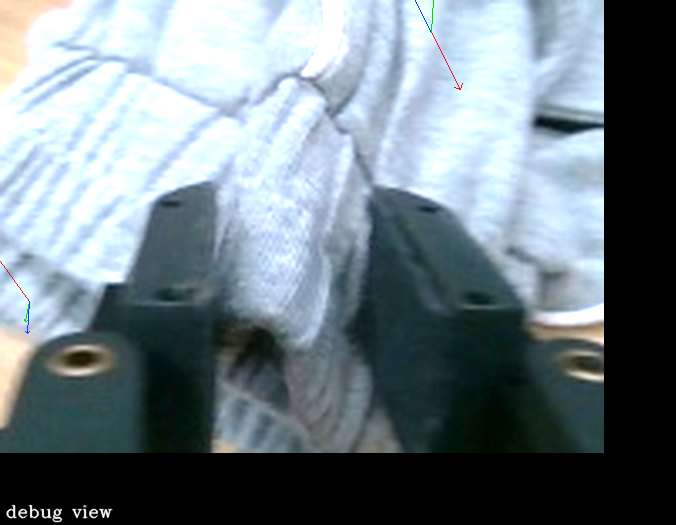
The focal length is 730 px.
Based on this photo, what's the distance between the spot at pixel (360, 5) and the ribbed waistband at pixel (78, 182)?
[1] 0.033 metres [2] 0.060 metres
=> [2]
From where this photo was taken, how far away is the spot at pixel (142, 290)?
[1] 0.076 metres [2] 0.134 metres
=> [1]
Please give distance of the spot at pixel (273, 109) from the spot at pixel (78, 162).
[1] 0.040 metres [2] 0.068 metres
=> [1]
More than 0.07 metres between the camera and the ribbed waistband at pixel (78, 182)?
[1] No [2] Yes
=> [2]
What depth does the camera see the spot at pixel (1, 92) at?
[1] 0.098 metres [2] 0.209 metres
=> [2]
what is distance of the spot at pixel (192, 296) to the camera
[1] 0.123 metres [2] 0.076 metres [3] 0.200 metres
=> [2]
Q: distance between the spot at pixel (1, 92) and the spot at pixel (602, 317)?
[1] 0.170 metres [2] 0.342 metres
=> [1]
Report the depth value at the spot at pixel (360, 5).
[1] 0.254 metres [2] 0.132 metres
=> [2]
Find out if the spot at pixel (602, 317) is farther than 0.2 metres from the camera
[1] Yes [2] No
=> [2]
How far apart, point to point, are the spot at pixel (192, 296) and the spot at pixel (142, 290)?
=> 0.005 metres
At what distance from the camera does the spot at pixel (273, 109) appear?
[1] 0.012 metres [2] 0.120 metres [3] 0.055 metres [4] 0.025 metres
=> [2]
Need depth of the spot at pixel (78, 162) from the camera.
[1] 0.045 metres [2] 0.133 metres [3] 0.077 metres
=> [2]
